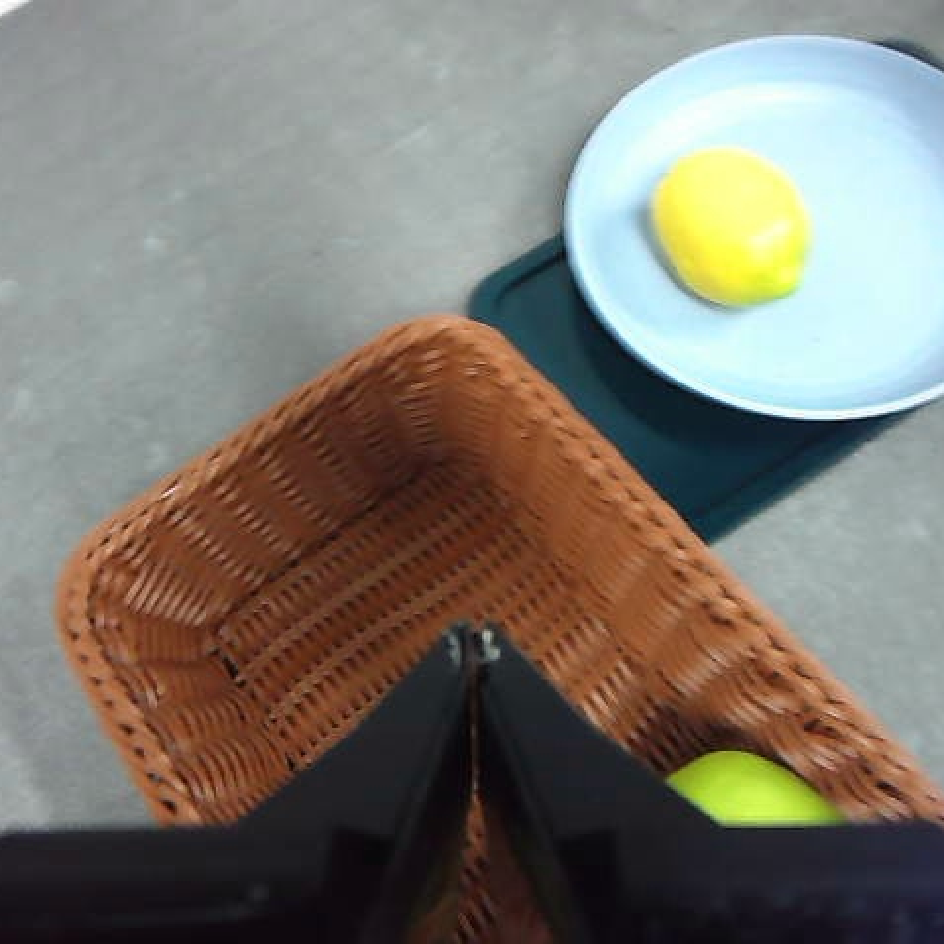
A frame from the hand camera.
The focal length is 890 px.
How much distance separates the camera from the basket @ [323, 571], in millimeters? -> about 380 millimeters
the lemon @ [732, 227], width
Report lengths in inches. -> about 2.7 inches
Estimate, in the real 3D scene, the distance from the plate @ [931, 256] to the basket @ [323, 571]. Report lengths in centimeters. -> about 30.8 centimeters
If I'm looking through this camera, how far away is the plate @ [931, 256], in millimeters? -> about 409 millimeters
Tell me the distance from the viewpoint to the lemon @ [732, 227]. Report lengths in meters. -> about 0.377 meters
